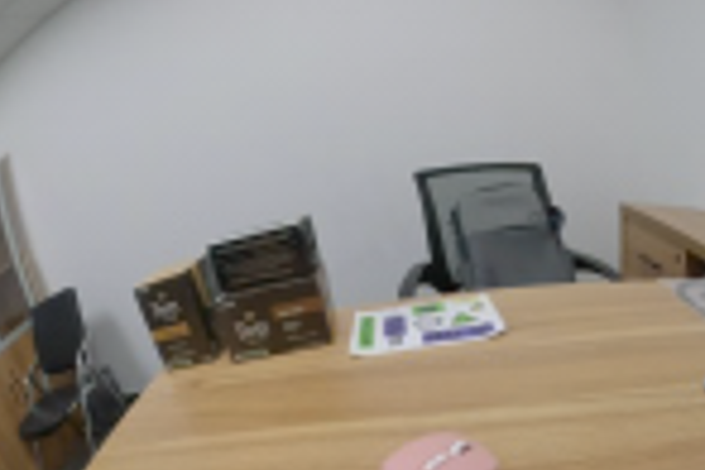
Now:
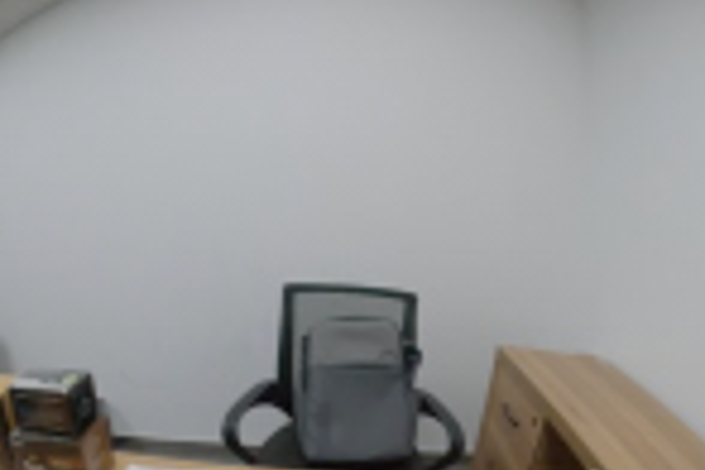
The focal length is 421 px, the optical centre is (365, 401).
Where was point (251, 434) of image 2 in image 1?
hidden
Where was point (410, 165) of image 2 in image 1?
[489, 58]
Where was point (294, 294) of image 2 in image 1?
[427, 180]
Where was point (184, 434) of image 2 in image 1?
hidden
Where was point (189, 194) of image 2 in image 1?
[283, 119]
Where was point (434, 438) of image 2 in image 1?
hidden
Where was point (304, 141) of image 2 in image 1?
[384, 52]
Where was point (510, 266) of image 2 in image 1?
[604, 137]
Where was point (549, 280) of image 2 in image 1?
[640, 147]
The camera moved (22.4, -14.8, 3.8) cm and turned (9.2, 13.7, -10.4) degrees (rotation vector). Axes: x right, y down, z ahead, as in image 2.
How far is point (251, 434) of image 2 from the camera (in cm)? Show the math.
In image 1: hidden, so can't triangulate
Estimated depth ≈ 197.1 cm
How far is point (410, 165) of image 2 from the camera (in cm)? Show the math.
In image 1: (489, 58)
Lens distortion: too large to triangulate
Estimated depth ≈ 144.4 cm
